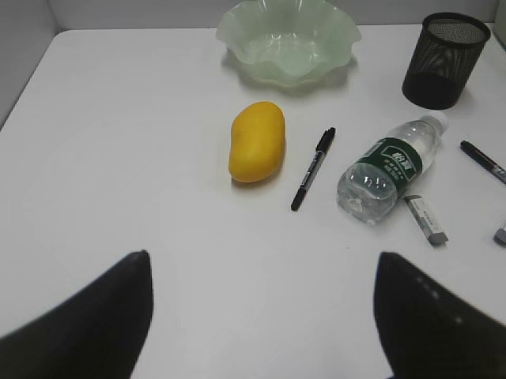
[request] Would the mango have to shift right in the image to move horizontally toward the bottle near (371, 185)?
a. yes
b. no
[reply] a. yes
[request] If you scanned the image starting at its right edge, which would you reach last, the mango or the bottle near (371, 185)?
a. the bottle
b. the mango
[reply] b. the mango
